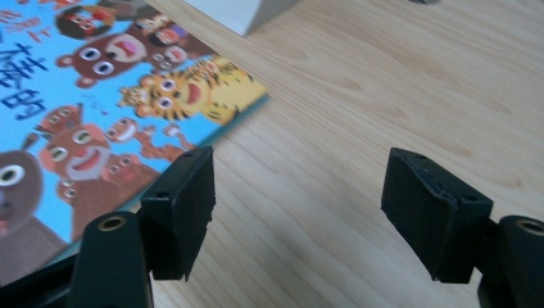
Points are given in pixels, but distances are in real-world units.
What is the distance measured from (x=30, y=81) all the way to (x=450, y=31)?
33.0 centimetres

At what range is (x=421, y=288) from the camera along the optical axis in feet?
0.453

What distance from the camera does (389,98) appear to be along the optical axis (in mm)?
202

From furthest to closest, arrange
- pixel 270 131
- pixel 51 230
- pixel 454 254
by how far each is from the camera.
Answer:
pixel 270 131 → pixel 51 230 → pixel 454 254

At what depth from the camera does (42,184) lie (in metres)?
0.139

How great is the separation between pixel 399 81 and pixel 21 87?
254mm

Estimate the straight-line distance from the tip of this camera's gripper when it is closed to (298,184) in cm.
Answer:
5.1

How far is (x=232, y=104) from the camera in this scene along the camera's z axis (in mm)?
176

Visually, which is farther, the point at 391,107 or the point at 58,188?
the point at 391,107

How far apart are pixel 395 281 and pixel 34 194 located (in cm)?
18.4

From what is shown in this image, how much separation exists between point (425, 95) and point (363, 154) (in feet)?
0.253

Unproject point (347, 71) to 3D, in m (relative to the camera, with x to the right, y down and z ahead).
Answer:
(0.058, -0.063, 0.213)

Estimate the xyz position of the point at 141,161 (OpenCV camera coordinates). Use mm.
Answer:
(-70, 4, 150)

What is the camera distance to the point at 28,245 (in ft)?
0.405

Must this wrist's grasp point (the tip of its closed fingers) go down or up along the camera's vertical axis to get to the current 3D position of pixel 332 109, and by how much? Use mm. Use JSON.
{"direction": "up", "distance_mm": 37}

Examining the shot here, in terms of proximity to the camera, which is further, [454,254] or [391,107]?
[391,107]

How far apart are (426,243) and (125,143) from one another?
0.150m

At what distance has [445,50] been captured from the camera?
0.236 meters

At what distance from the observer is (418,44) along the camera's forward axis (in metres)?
0.237

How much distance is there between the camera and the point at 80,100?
16.7 cm

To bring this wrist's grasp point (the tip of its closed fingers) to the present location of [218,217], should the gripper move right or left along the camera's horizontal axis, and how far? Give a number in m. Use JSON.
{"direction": "left", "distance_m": 0.037}

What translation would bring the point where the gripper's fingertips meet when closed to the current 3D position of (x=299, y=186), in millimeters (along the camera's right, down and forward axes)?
(7, 13, 49)

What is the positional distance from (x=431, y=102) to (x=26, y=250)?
25.3cm

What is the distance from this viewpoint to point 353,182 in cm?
16.5

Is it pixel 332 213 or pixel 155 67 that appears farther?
pixel 155 67

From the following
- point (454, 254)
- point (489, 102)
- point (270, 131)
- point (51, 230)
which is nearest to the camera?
point (454, 254)

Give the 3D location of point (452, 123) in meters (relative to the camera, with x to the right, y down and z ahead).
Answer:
(0.126, -0.021, 0.194)
